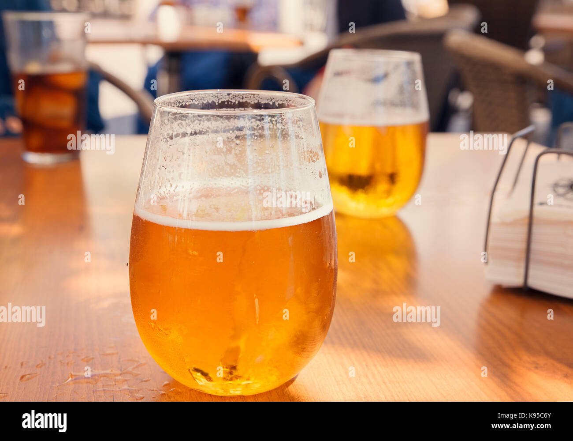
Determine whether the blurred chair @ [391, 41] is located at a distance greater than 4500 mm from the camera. no
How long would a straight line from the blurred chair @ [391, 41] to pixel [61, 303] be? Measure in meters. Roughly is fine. 1.57 m
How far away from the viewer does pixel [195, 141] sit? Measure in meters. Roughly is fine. 0.46 m
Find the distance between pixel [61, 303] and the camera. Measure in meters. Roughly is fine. 0.60 m
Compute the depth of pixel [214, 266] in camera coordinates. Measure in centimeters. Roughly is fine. 46 cm
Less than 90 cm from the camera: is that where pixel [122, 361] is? yes
